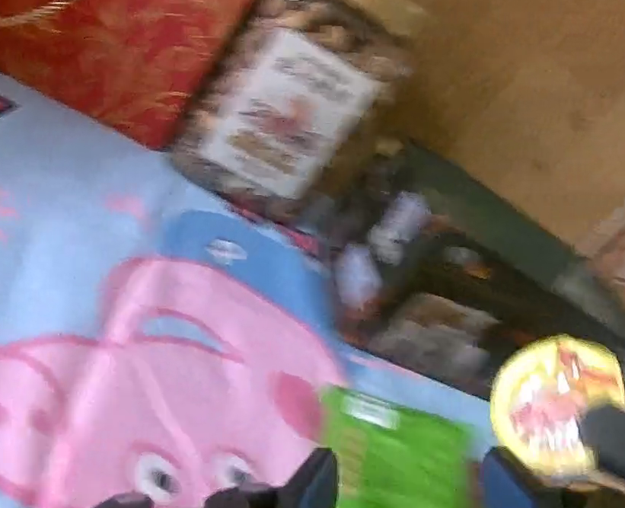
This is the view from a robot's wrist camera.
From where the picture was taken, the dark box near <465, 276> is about 27 centimetres away.
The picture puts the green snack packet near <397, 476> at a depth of 19 centimetres.
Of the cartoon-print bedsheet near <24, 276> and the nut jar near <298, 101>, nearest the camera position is the cartoon-print bedsheet.
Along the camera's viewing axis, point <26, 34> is 28 centimetres out.
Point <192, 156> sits 32 centimetres from the camera.
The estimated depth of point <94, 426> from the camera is 17 centimetres.
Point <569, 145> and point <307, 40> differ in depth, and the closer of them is point <307, 40>.
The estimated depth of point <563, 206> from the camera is 49 centimetres.
